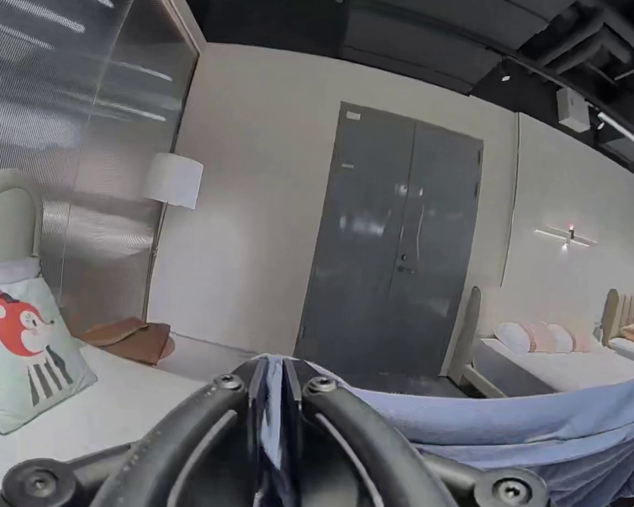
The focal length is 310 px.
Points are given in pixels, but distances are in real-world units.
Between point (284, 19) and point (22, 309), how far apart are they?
10.138ft

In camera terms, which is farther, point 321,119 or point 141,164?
point 321,119

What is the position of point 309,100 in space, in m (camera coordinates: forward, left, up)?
(2.526, 0.046, 1.332)

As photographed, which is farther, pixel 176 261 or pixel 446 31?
pixel 176 261

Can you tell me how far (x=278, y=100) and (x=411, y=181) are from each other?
1.370m

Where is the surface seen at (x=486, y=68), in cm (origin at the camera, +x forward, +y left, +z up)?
(214.5, -151.0, 153.8)

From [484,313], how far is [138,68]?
3324 mm

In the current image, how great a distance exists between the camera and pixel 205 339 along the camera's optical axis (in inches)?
101.45

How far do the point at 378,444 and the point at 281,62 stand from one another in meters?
3.007

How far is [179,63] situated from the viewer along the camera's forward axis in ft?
6.936

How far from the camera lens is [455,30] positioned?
5.838ft

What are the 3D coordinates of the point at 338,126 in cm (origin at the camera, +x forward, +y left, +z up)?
(256.5, -20.2, 109.7)

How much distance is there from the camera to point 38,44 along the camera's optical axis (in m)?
0.720

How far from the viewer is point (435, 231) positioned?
8.886 feet

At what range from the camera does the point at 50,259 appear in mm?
1150

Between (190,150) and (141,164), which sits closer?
(141,164)

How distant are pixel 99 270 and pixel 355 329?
81.61 inches

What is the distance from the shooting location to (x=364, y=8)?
5.830 ft

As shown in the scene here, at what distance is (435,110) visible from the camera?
2.629 meters

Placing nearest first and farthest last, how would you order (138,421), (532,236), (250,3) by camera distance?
(138,421) < (250,3) < (532,236)

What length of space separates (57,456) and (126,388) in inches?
15.81

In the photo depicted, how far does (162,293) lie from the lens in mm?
2508

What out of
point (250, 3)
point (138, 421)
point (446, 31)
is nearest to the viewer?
point (138, 421)
